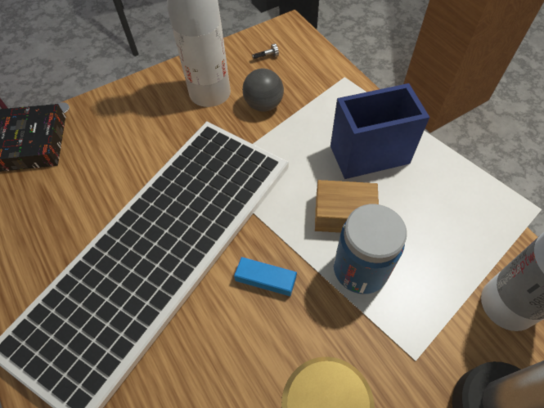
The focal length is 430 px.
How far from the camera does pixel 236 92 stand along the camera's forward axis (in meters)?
0.630

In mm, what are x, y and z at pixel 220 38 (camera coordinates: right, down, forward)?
(-64, -206, 544)

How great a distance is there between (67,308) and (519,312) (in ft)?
1.479

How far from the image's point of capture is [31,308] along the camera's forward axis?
447 millimetres

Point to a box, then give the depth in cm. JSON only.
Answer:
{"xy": [26, 137], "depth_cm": 55.8}

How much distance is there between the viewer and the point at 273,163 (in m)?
0.536

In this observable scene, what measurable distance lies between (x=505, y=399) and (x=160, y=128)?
503mm

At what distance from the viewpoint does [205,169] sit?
533 millimetres

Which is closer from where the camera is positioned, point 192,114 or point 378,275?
point 378,275

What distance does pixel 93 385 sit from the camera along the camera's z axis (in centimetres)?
40.2

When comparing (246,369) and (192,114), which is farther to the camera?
(192,114)

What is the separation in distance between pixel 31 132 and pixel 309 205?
367 millimetres

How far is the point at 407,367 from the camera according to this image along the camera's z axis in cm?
41.9

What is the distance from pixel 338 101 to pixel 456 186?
187 mm

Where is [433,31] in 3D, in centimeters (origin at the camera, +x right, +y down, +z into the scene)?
(58.0, -61.9, 152.5)

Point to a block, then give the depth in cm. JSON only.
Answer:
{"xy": [340, 202], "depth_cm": 48.2}

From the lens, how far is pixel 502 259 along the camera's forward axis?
478mm

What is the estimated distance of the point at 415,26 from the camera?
2172 mm

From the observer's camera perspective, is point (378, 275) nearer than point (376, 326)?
Yes

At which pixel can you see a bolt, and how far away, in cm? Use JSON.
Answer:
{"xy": [267, 52], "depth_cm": 65.7}
